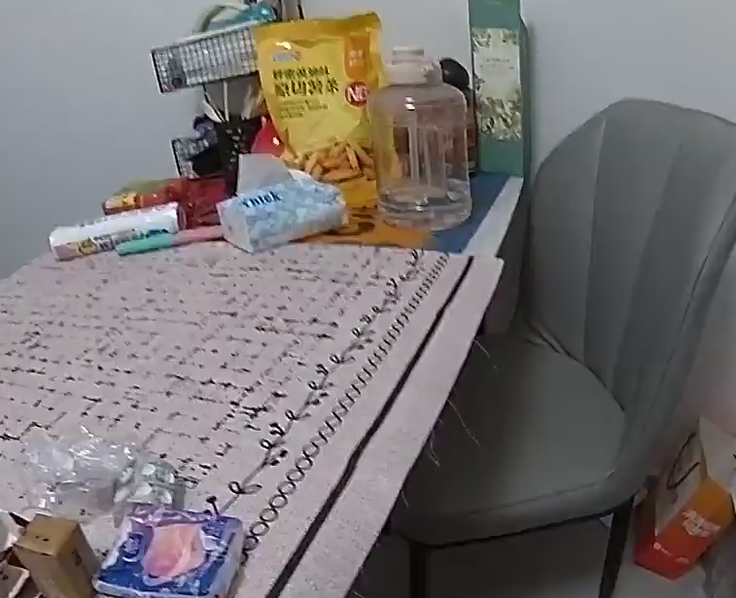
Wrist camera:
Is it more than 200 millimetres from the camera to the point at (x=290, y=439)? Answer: yes
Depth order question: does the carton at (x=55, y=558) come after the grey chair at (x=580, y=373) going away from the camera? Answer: no
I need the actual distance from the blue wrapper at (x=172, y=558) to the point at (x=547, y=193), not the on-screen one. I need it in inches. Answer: about 36.1 inches
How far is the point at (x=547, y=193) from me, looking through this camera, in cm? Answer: about 102.3 centimetres
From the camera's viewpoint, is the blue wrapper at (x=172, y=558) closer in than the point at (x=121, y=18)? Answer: yes
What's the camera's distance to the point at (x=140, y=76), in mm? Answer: about 1276 millimetres
